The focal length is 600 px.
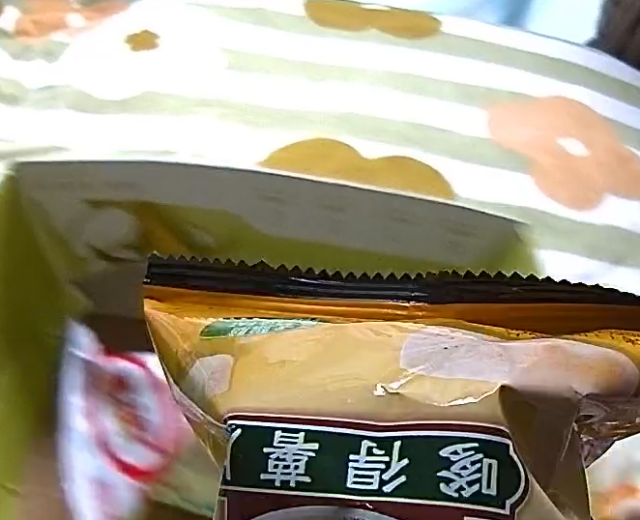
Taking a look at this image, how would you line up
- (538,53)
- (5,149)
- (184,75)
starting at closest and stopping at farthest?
1. (5,149)
2. (184,75)
3. (538,53)

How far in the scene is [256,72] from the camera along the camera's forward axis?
39.01 inches

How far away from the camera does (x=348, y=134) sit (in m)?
0.90

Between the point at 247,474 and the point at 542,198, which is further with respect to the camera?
the point at 542,198

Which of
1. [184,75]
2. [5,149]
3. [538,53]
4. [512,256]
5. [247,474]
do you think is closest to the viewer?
[247,474]

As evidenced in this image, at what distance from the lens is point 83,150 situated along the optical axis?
0.84 meters

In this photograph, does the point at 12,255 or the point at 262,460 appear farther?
the point at 12,255

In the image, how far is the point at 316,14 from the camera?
1.12 meters

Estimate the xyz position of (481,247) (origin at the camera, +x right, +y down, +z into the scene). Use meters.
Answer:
(0.094, -0.008, 0.340)

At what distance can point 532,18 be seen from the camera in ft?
4.40

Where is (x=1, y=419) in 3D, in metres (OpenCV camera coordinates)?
(-0.196, 0.086, 0.315)

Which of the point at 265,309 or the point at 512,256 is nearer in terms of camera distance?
the point at 265,309

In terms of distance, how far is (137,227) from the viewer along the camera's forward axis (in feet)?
1.18

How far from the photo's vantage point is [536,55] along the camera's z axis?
1.11m

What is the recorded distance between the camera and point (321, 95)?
970 millimetres

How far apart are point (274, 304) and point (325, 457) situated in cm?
3.4

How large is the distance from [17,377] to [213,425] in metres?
0.31

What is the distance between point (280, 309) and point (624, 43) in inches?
56.93

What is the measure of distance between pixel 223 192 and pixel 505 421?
0.28 m

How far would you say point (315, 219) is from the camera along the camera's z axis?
1.131 feet

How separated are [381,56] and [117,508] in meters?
0.95

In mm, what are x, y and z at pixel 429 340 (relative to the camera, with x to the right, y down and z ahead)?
(17, 12, 88)

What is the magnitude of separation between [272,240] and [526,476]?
0.962ft
